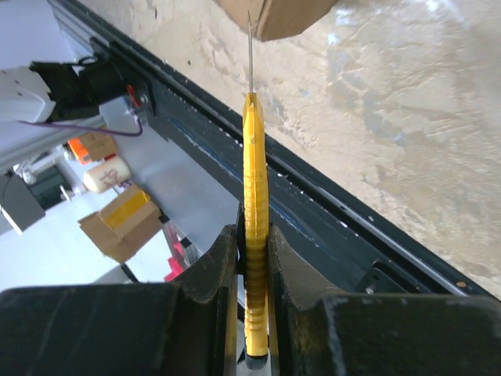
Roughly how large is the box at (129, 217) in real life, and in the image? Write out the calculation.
True span: about 18.6 cm
Edge pixels: (97, 246), (150, 199)
Span in pixels = sqrt((150 - 97)^2 + (246 - 199)^2) = 71 px
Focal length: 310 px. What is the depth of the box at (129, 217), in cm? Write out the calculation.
Distance from the camera = focal length * true span / span in pixels = 310 * 18.6 / 71 = 81.2 cm
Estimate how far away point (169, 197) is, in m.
0.759
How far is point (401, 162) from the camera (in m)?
0.227
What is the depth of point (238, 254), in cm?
12.6
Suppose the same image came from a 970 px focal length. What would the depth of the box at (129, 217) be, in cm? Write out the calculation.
Distance from the camera = focal length * true span / span in pixels = 970 * 18.6 / 71 = 254.1 cm
